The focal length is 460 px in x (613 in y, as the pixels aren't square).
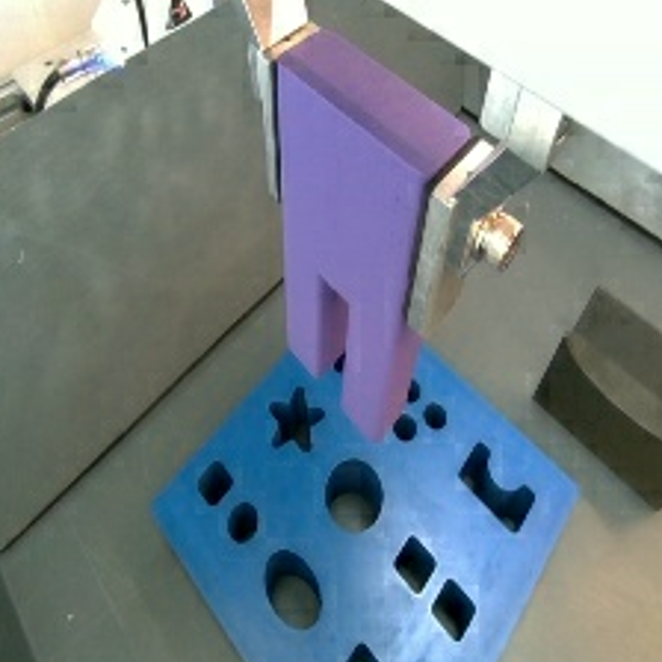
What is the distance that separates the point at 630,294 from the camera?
490 millimetres

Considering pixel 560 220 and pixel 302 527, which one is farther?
pixel 560 220

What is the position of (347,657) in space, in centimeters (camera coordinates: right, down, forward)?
(1.0, 15.7, 29.6)

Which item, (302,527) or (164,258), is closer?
(302,527)

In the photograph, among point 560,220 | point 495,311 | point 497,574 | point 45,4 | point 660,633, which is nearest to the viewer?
point 497,574

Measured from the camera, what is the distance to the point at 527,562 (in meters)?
0.321

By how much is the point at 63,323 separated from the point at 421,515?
1.033 feet

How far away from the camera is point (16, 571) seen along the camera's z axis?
36.9 centimetres

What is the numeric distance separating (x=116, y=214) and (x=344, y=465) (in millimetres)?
259

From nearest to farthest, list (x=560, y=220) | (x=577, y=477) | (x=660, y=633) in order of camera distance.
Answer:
(x=660, y=633), (x=577, y=477), (x=560, y=220)

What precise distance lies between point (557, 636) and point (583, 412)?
0.453 ft

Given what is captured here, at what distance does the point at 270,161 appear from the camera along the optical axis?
6.15 inches

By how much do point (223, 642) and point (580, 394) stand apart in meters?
0.325

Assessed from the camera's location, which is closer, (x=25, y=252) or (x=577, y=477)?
(x=25, y=252)

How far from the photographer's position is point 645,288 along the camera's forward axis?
1.618 ft

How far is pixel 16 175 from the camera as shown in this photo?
1.193 feet

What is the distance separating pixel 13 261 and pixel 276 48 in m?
0.332

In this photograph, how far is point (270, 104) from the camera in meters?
0.142

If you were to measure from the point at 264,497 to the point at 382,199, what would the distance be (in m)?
0.259

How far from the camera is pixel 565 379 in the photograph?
0.394 metres

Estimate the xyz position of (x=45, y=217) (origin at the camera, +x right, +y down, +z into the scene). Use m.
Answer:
(-0.236, -0.071, 0.378)

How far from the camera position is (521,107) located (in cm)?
9.0

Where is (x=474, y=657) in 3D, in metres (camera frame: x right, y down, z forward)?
(0.092, 0.157, 0.295)
